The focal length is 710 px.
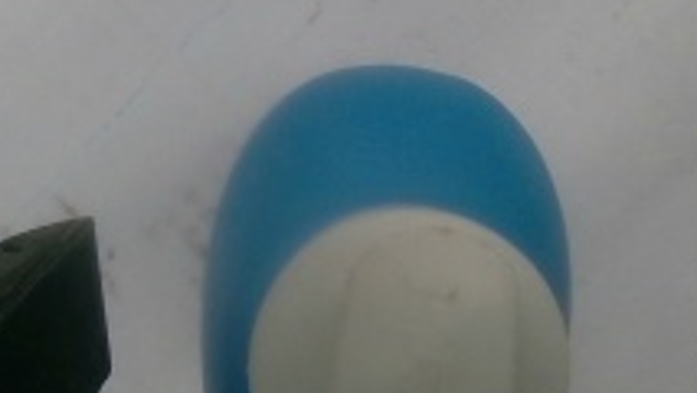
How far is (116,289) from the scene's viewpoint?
0.258 meters

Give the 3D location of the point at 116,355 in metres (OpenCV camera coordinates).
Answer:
(-0.086, 0.059, 0.259)

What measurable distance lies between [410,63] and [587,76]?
0.211ft

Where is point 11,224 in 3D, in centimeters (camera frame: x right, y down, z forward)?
(-12.3, 1.0, 25.6)

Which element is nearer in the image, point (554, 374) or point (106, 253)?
point (554, 374)

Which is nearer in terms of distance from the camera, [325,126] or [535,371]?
[535,371]

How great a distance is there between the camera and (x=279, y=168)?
93mm

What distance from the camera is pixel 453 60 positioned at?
0.257 metres

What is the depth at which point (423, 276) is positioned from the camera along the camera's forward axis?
0.061 m

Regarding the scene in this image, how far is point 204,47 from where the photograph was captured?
0.254 meters

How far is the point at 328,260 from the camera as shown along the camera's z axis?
0.067 meters

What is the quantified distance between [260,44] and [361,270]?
0.204 metres

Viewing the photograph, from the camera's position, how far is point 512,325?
0.203ft

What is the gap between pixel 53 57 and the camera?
25.3 cm

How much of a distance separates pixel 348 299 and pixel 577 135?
216mm

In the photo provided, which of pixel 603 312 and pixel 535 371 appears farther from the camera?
pixel 603 312

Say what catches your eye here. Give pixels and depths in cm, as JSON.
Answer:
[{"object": "bottle", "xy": [381, 155], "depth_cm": 8.7}, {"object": "white cap", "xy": [407, 361], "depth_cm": 6.1}]
